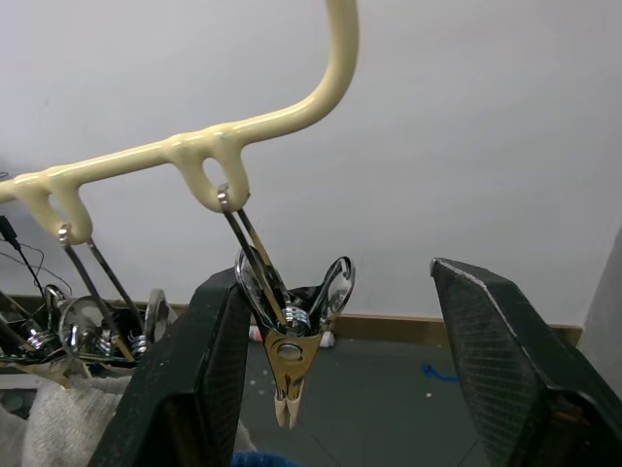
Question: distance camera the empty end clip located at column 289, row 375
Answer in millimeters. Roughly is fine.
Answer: 114

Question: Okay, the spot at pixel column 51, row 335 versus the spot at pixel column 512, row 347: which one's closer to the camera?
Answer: spot at pixel column 512, row 347

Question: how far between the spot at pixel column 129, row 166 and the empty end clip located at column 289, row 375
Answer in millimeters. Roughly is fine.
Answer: 73

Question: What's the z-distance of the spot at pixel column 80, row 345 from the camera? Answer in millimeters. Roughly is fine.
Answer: 113

